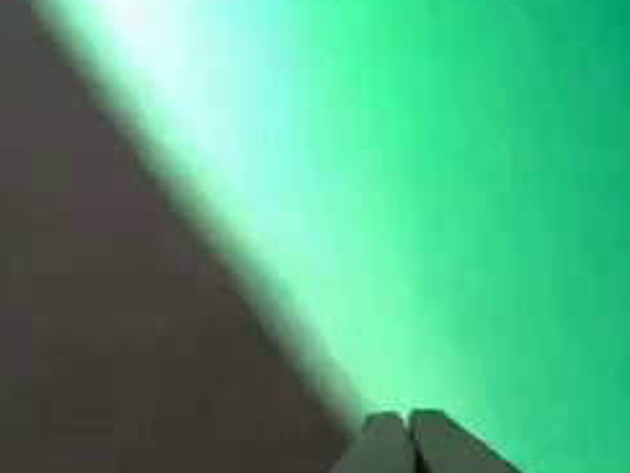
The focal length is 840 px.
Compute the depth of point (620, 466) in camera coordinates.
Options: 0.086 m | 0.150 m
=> 0.150 m
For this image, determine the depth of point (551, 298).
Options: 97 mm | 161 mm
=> 161 mm
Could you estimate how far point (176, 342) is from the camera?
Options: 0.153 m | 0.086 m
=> 0.153 m
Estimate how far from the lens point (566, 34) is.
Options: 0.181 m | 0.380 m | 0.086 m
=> 0.181 m
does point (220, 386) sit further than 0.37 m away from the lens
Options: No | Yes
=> No
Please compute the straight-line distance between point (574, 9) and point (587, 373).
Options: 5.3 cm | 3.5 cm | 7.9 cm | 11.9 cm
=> 7.9 cm
